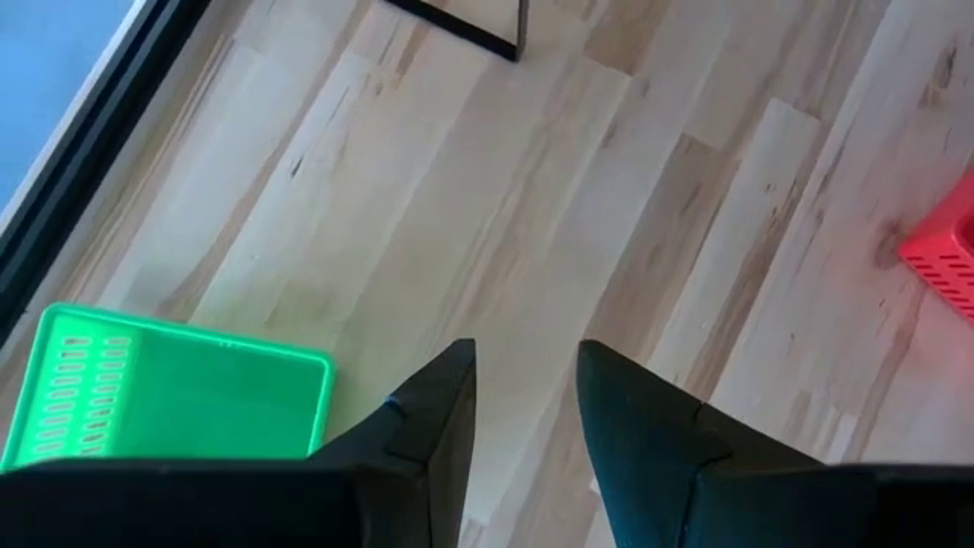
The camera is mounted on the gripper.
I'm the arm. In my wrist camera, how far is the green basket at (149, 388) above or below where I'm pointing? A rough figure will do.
Down by 0.11m.
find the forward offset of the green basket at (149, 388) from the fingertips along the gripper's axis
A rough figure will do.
Approx. 0.16m.
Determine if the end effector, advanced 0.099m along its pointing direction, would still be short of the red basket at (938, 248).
Yep.
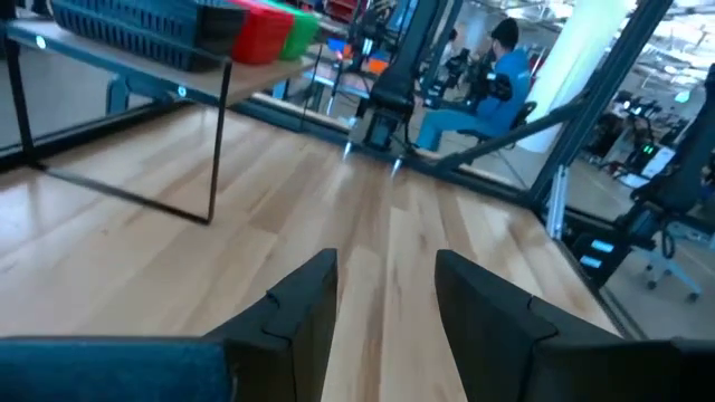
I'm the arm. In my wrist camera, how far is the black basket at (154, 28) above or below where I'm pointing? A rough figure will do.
Up by 0.09m.
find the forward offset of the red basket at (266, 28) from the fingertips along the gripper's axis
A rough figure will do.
Approx. 0.40m.
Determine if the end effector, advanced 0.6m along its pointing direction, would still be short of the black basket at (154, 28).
Nope.
